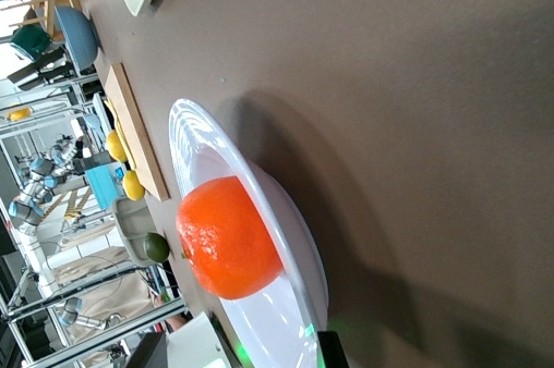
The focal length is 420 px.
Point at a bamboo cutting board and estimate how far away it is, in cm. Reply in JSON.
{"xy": [117, 87], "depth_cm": 73.0}
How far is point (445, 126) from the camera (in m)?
0.12
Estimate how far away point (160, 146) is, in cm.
61.7
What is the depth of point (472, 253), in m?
0.13
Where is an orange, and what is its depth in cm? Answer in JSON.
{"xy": [230, 253], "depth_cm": 22.1}
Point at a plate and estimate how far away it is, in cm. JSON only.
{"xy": [274, 321], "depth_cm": 30.8}
